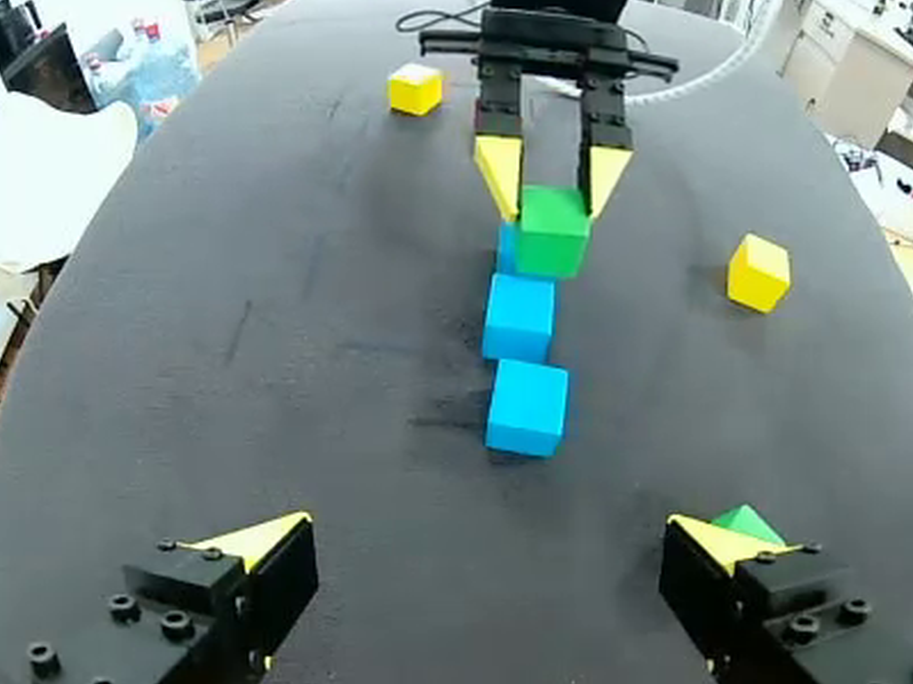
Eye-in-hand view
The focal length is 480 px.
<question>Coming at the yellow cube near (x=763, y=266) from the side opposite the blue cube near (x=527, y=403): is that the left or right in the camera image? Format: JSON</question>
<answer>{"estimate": "right"}</answer>
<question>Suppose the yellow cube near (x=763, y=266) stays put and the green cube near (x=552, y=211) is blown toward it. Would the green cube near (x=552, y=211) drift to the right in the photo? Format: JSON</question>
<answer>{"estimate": "yes"}</answer>
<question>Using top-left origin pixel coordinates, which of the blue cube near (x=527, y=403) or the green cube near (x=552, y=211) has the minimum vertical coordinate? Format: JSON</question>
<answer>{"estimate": "the green cube"}</answer>
